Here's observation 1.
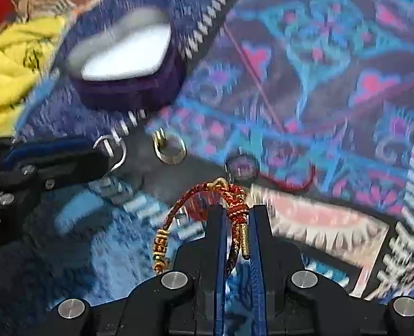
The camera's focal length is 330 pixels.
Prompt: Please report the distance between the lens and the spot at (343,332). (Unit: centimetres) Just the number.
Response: 6.1

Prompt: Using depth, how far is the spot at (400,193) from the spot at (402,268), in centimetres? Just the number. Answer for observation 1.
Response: 4.8

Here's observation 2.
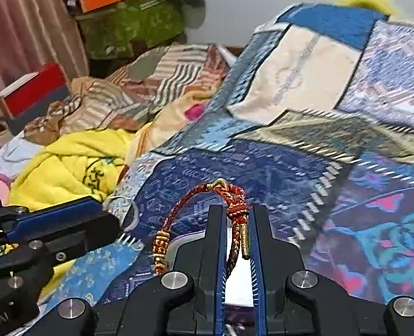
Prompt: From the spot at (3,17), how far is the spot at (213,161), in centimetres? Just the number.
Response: 172.3

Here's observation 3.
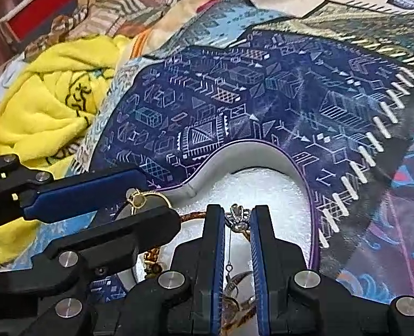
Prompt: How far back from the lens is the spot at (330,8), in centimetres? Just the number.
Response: 34.1

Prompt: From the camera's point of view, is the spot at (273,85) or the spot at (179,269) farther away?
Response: spot at (273,85)

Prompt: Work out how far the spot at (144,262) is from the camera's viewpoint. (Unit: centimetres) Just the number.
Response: 15.4

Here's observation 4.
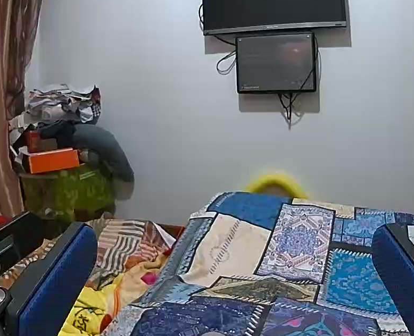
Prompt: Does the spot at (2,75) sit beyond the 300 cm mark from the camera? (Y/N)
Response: N.

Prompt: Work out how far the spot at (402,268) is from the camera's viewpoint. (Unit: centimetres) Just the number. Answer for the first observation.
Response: 14.5

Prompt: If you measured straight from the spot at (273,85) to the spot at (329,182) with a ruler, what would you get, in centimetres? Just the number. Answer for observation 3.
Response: 7.0

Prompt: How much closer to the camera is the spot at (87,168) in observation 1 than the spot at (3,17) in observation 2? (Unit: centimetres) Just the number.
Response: 123.0

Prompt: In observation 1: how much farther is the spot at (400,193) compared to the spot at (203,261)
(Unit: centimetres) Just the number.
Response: 8.0

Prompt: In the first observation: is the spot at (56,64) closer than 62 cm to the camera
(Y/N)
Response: Y.

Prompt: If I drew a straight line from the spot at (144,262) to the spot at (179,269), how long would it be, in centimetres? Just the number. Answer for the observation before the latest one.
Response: 7.7

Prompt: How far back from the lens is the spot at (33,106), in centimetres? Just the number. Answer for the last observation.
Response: 176.7

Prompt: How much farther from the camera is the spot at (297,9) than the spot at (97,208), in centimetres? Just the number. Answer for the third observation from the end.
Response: 52.7

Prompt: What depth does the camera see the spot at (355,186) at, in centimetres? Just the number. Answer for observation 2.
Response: 30.0

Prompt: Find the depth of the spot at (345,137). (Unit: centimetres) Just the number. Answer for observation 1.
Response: 20.1

